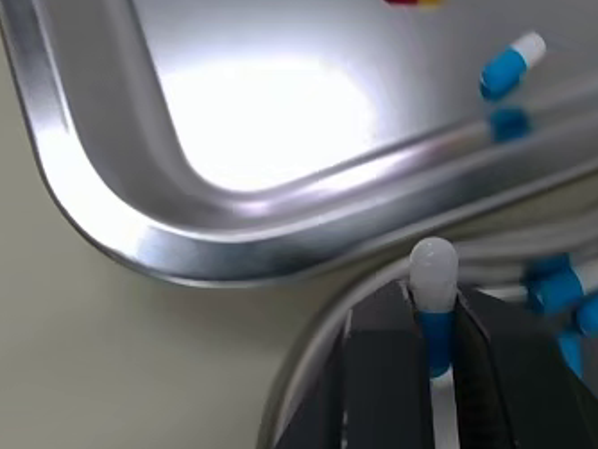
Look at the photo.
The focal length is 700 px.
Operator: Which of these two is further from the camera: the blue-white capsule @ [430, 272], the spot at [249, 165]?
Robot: The spot at [249, 165], by depth.
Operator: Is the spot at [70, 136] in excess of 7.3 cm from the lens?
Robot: yep
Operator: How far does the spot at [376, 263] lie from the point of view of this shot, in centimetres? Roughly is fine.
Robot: The spot at [376, 263] sits about 15 cm away.
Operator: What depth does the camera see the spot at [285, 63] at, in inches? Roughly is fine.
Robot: It's about 8 in away.
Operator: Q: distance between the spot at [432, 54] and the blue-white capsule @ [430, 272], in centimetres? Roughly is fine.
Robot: roughly 11 cm
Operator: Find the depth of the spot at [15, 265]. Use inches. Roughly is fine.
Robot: The spot at [15, 265] sits about 7 in away.
